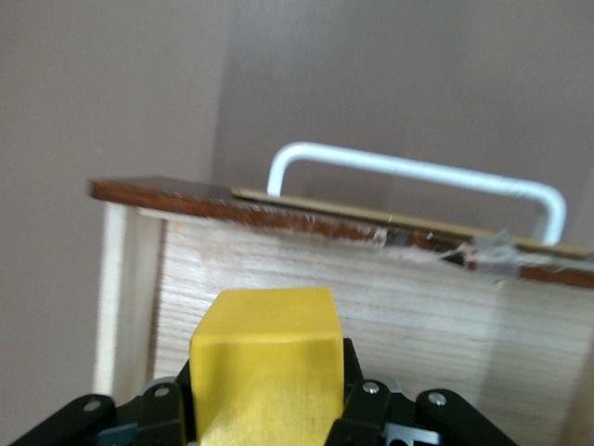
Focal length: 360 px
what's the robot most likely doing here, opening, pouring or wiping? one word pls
Opening
How far apart, point to point, are the yellow block at 265,357 and pixel 500,110?
approximately 313 mm
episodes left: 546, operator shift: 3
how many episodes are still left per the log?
546 episodes
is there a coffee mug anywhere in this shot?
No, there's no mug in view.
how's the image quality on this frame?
Soft and a bit blurry
